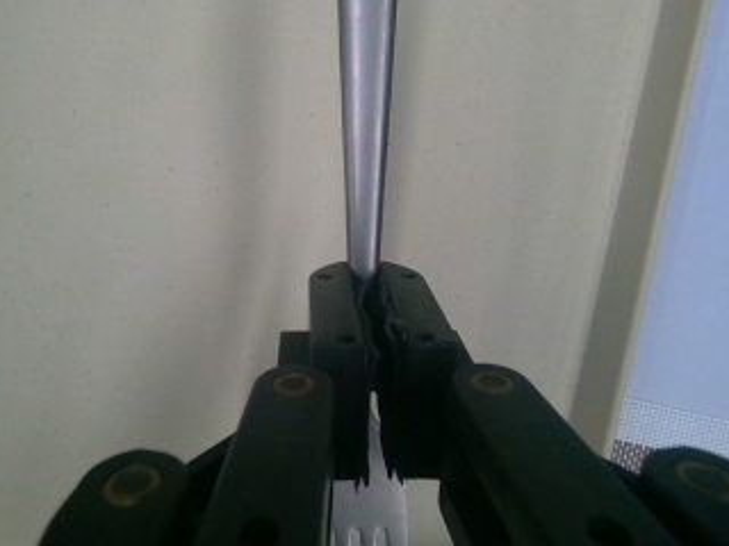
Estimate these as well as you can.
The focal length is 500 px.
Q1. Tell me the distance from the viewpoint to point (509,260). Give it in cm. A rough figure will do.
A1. Approximately 17 cm.

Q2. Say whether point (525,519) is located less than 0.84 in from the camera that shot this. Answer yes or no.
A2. No.

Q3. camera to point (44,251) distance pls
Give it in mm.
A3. Roughly 136 mm.

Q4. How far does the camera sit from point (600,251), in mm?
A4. It's about 171 mm away.

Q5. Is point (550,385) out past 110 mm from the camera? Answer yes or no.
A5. Yes.

